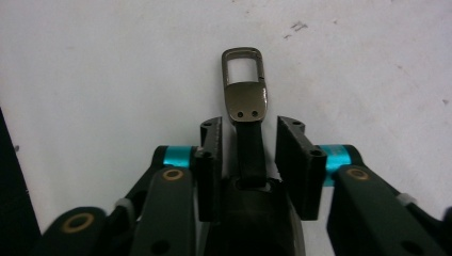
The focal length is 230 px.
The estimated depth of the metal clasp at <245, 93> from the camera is 11.1 centimetres.
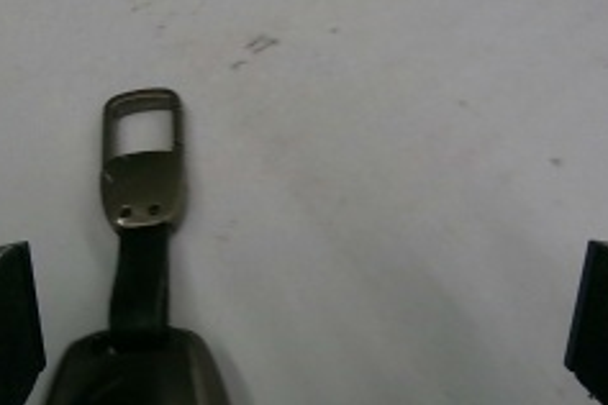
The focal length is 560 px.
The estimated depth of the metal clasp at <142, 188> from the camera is 13.1 centimetres.
